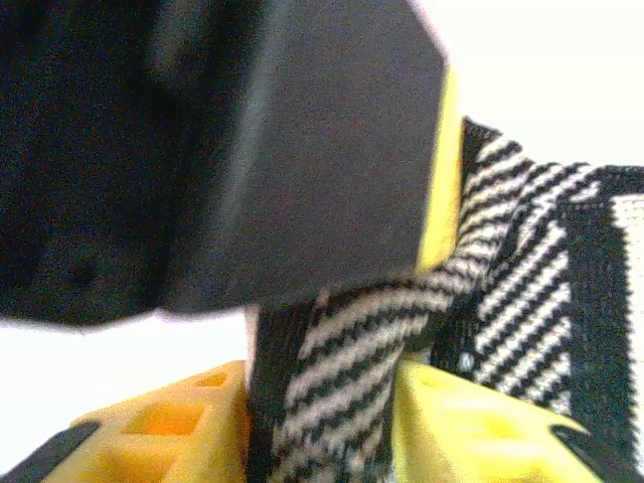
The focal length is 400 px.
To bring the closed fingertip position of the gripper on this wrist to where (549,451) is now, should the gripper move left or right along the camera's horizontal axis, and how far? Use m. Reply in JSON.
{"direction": "right", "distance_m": 0.032}

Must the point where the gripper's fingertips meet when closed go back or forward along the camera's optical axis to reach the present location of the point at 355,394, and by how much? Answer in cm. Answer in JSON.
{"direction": "back", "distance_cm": 2.3}

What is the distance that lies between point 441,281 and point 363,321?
21mm

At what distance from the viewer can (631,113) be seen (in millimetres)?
101

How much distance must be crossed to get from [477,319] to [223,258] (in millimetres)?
77

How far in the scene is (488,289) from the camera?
0.098 meters

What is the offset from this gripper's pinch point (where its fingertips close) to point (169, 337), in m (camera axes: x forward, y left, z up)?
(0.045, 0.055, 0.000)

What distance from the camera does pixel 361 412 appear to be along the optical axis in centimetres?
7.2

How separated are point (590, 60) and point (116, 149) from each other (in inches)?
5.03

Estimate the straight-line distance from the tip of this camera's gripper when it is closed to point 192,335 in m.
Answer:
0.061

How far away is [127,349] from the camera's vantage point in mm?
146

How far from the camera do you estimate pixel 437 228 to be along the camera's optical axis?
6.1 cm

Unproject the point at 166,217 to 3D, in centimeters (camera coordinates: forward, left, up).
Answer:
(4.2, 1.6, 0.3)

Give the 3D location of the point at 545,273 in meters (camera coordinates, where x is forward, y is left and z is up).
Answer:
(0.095, -0.054, -0.008)

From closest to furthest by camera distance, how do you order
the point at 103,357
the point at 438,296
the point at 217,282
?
the point at 217,282
the point at 438,296
the point at 103,357

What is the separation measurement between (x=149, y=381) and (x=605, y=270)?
0.140 m

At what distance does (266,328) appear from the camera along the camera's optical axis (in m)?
0.073

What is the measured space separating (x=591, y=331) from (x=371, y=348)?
54 millimetres

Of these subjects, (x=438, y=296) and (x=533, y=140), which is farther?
(x=533, y=140)

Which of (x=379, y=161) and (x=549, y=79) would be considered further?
(x=549, y=79)

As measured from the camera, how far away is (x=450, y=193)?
0.064 m

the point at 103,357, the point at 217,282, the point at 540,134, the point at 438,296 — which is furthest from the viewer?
the point at 103,357

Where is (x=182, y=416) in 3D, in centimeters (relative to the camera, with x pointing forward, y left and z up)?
(7.2, 2.5, -3.2)

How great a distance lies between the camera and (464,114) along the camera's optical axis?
0.122 m

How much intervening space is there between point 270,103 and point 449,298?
0.194 ft

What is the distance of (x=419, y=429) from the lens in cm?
7.1

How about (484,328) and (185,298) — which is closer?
(185,298)
